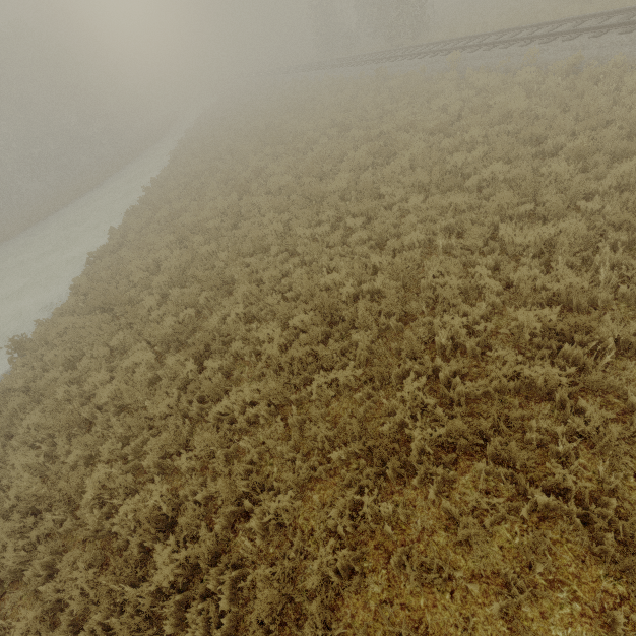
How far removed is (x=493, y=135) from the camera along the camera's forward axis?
32.7 feet

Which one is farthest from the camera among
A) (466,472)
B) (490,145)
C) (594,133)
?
(490,145)

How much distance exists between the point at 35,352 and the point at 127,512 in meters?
9.09

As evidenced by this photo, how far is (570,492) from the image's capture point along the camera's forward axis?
372 centimetres

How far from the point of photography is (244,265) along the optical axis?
10023mm

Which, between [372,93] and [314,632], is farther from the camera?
[372,93]

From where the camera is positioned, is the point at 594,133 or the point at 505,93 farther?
the point at 505,93

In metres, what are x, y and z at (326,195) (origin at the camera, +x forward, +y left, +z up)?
(11.09, -0.30, 4.17)

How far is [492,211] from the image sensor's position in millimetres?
7229

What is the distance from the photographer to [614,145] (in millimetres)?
7616

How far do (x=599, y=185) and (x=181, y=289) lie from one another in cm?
1098

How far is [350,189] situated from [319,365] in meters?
6.79

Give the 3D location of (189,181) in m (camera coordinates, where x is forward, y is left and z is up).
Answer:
(18.42, 7.26, 7.72)

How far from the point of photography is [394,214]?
871 centimetres

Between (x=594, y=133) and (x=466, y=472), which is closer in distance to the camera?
(x=466, y=472)

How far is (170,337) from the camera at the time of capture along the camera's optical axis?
27.3ft

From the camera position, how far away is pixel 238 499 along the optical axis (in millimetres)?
5090

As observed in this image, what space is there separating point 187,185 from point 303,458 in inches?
704

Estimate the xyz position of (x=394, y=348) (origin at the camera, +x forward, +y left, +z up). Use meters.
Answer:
(5.98, -1.41, -0.57)

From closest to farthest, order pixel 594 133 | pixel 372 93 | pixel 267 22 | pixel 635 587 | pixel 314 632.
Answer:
pixel 635 587 < pixel 314 632 < pixel 594 133 < pixel 372 93 < pixel 267 22

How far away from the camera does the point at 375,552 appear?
4.10m
